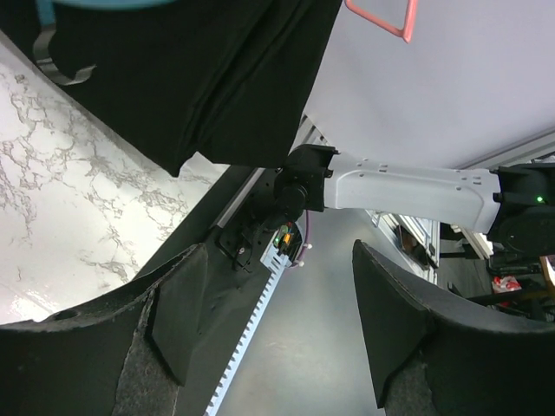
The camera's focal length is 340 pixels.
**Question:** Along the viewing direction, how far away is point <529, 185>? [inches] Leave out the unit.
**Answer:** 14.2

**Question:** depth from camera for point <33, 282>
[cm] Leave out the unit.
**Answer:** 30.4

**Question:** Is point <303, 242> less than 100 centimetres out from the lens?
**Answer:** yep

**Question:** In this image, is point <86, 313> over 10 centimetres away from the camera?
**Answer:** nope

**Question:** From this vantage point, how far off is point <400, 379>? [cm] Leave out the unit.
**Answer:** 9.0

